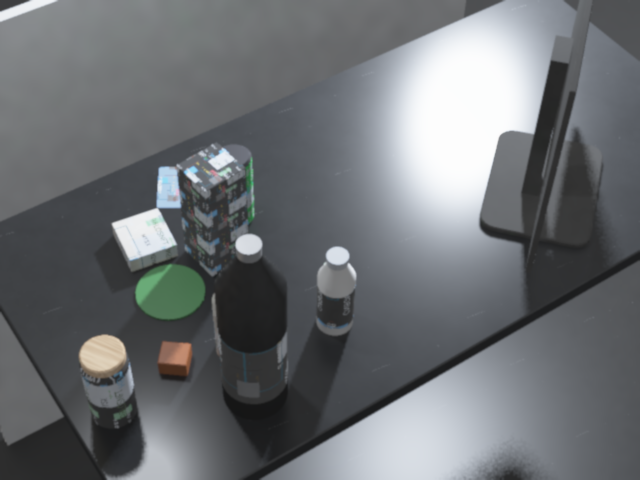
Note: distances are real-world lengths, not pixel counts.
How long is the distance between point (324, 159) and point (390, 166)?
0.106 m

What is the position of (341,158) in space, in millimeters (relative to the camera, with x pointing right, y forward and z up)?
(34, 1853, 130)

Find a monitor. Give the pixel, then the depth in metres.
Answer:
(574, 170), 1.832 metres

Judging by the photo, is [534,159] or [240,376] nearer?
[240,376]

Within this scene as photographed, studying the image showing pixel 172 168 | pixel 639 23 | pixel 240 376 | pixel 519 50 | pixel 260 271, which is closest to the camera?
pixel 260 271

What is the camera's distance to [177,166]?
1584 millimetres

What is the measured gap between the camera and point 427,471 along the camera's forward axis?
250.1cm

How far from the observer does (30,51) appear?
1.846m

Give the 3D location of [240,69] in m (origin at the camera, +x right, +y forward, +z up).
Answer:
(-0.148, 2.154, 0.317)

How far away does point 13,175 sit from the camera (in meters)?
2.003

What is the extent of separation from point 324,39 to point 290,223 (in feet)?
1.960

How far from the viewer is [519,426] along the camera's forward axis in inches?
101.49

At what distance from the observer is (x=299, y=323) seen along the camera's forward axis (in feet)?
5.385

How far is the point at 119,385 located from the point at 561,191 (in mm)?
763

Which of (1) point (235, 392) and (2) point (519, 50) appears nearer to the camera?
(1) point (235, 392)

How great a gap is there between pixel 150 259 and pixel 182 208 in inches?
4.00

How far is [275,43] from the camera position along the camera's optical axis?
2162mm

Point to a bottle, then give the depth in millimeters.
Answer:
[252, 332], 1386 millimeters

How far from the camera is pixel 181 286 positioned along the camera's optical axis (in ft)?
5.496
